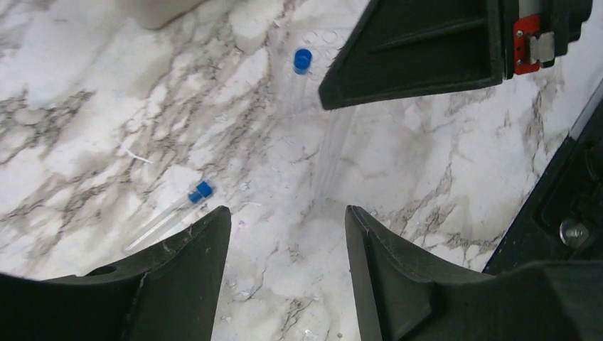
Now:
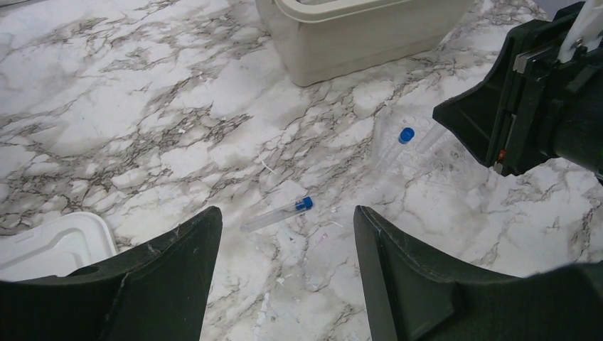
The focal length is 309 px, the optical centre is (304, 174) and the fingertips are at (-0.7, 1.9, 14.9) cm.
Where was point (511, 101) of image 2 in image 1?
out of view
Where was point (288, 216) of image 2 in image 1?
[185, 215]
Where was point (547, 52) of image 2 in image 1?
out of view
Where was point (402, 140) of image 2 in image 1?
[299, 69]
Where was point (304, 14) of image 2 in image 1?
out of view
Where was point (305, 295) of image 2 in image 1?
[236, 309]
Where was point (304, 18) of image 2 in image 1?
out of view
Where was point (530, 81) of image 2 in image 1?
out of view
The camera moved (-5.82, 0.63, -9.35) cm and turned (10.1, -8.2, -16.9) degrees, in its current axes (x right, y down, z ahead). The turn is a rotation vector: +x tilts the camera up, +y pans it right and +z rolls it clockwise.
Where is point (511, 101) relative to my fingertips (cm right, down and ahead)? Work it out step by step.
Same point in image 1: out of view, so can't triangulate
Depth by eye ≈ 19.0 cm
Right of the camera ≈ 12.9 cm
Down from the camera ≈ -4.5 cm
From the fingertips = (right, down, depth) − fingertips = (12.9, -4.5, 19.0) − (-0.7, 1.9, 14.9) = (13.6, -6.4, 4.1) cm
Between the fingers? no
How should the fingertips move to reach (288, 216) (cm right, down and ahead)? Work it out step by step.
Same point in image 1: (185, 215)
Lens distortion: small
With the camera's turn undone = (185, 215) rotated by (-10.1, 8.2, 16.9) degrees = (216, 238)
Parallax in x = 216 − 288 = -72 px
Pixels from centre = 216 − 304 = -88 px
Depth = (focal length × move right − pixels from centre × move ahead) ÷ parallax = (309 × (-5.82) − (-88) × (-9.35)) ÷ (-72) = (-1798.38 − 822.8) ÷ (-72) = -2621.18 ÷ (-72) = 36.4 cm
Right of the camera = (x − centre x) × depth ÷ focal length = (288 − 304) × 36.4 ÷ 309 = -1.9 cm
Down from the camera = (y − centre y) × depth ÷ focal length = (216 − 174) × 36.4 ÷ 309 = 4.9 cm
From the fingertips = (right, down, depth) − fingertips = (-1.9, 4.9, 36.4) − (-0.7, 1.9, 14.9) = (-1.2, 3.0, 21.5) cm
Between the fingers? no
